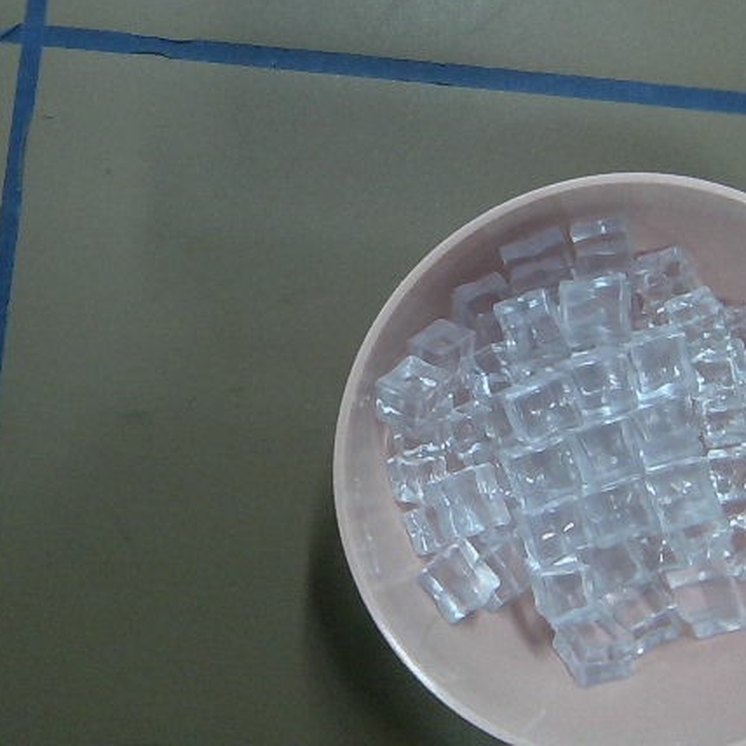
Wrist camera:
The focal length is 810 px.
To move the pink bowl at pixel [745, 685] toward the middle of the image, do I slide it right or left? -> left
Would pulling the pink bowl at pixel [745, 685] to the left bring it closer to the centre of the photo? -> yes
